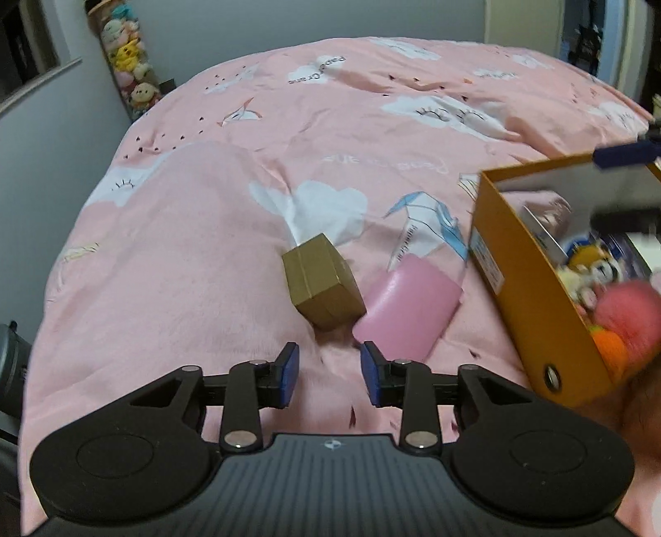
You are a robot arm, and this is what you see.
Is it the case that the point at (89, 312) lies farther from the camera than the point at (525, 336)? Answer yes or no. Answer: No
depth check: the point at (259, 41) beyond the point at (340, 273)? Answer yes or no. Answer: Yes
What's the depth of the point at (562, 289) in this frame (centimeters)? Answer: 17.2 centimeters
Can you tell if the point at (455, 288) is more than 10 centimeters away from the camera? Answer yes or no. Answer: Yes
